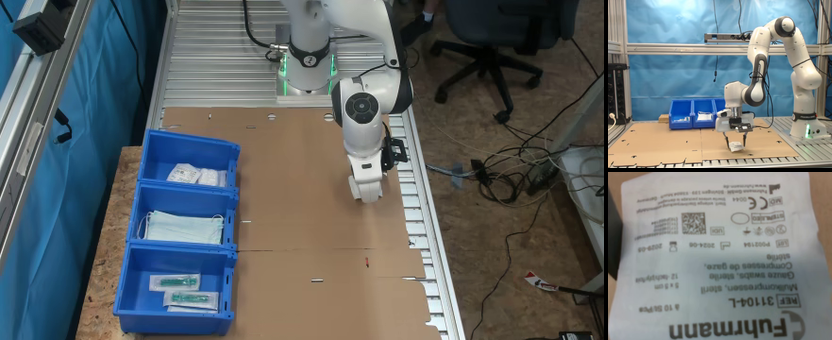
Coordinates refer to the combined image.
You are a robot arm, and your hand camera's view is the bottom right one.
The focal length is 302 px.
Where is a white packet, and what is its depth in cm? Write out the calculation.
Position in the image: (724, 280)
Edge pixels: (617, 274), (829, 274)
Size in the image = 829 - 617 = 212 px
Physical size ~ 7.1 cm
Distance from the camera = focal length * physical size / size in the image = 302 * 7.1 / 212 = 10.1 cm
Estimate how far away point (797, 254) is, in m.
0.104
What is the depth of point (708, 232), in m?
0.104
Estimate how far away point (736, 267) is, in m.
0.099
